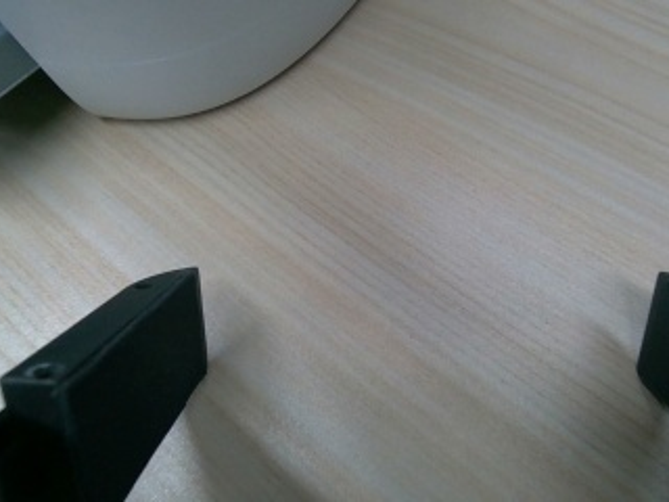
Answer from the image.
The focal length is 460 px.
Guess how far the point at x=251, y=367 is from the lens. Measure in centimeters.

9.9 cm

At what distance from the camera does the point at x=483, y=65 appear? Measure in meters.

0.135 m

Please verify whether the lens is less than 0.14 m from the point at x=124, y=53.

yes

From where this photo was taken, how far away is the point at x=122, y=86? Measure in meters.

0.114 m

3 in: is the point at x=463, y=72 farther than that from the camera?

yes

